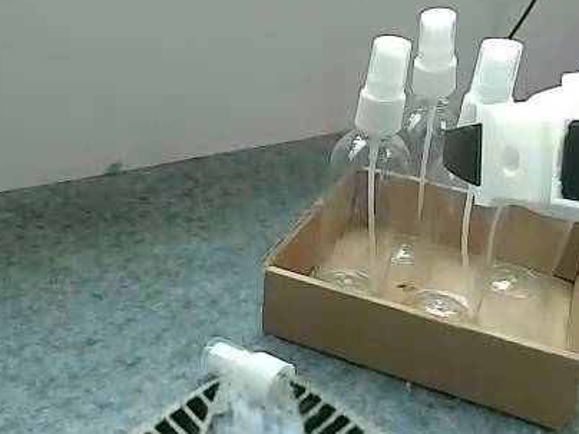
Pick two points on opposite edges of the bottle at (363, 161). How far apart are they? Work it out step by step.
Real size ≈ 4.2 cm
Edge pixels: (331, 154), (409, 171)
Size in the image = √((409 - 331)² + (171 - 154)²) = 80 px
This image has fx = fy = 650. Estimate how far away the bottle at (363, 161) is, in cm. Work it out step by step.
Distance = focal length · real size / size in the image = 650 · 4.2 / 80 = 34.1 cm
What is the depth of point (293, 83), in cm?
53.9
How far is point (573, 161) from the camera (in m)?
0.208
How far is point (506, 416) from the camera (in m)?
0.305
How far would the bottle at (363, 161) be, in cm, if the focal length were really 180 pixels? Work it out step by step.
Distance = focal length · real size / size in the image = 180 · 4.2 / 80 = 9.4 cm
